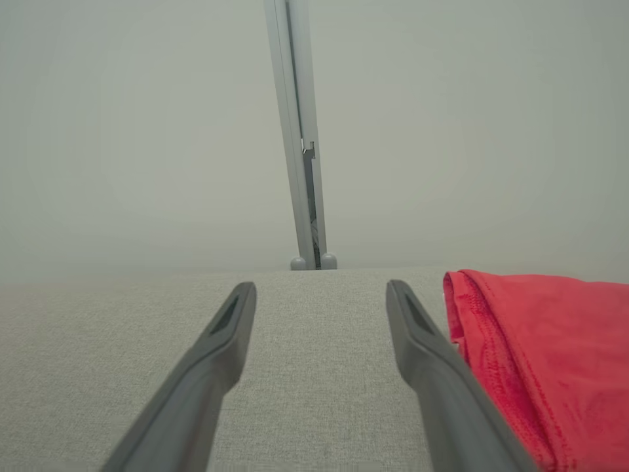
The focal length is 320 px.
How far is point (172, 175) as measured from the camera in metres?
0.74

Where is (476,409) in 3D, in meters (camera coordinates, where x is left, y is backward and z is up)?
(-0.033, -0.063, -0.036)

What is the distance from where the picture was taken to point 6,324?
418mm

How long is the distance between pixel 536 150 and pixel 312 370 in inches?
25.08

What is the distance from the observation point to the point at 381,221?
74.4 centimetres

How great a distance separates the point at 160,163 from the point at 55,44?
0.29 metres

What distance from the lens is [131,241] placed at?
81.4 cm

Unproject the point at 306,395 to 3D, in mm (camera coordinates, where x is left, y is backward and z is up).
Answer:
(8, -262, -134)

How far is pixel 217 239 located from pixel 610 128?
848 millimetres

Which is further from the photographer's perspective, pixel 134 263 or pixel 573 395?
pixel 134 263

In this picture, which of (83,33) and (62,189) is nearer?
(83,33)

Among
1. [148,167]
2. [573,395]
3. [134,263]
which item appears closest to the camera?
[573,395]

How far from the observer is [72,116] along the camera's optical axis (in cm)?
71.0

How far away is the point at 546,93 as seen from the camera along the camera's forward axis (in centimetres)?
60.7

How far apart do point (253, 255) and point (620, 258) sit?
844mm

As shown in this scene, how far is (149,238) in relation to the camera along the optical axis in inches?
31.78

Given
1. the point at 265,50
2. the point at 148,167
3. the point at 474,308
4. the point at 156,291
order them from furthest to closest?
the point at 148,167 → the point at 265,50 → the point at 156,291 → the point at 474,308

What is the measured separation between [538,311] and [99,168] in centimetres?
86.3

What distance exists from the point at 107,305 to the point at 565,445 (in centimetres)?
50.0

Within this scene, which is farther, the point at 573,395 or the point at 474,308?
the point at 474,308

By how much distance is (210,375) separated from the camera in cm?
7.1

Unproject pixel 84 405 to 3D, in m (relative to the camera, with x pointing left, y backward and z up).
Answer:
(0.204, -0.272, -0.150)

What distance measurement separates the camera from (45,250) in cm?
84.9
